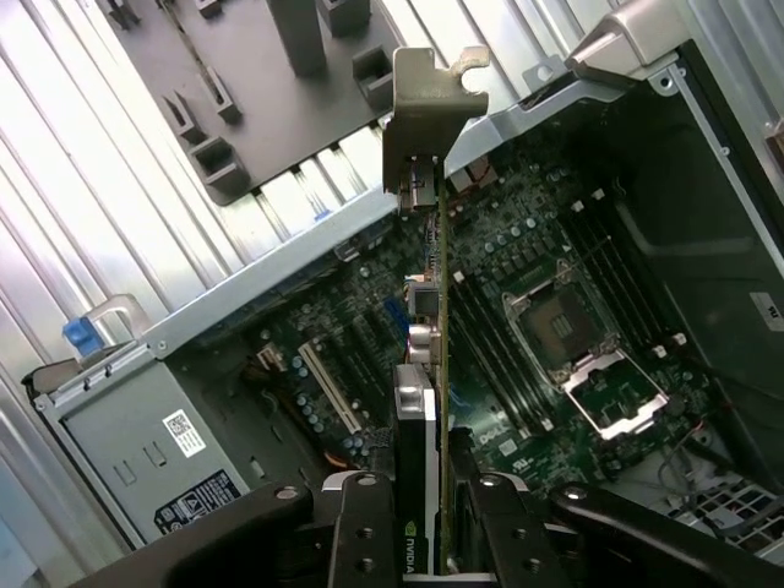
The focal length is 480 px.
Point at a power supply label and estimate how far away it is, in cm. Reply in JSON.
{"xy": [184, 431], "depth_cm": 27.0}
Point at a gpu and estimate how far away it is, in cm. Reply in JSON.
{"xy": [417, 410], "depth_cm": 13.4}
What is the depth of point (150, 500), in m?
0.270
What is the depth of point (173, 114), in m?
0.392
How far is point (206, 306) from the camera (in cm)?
26.2
